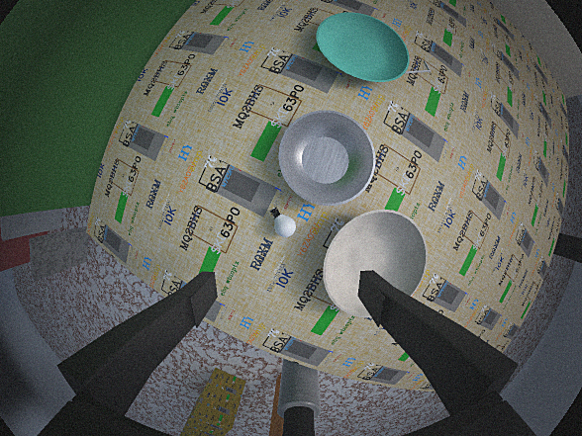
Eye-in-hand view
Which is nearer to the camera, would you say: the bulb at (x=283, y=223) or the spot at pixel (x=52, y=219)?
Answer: The bulb at (x=283, y=223) is in front.
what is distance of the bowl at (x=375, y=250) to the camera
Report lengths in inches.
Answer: Somewhere near 11.0 inches.
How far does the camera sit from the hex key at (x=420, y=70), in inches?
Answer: The camera is 9.6 inches from the hex key at (x=420, y=70).
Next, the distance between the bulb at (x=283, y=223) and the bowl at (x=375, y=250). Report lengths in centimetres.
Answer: About 13.4 centimetres.
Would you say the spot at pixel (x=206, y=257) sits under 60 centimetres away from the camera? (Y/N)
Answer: Y
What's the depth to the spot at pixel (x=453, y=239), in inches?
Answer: About 10.9 inches.
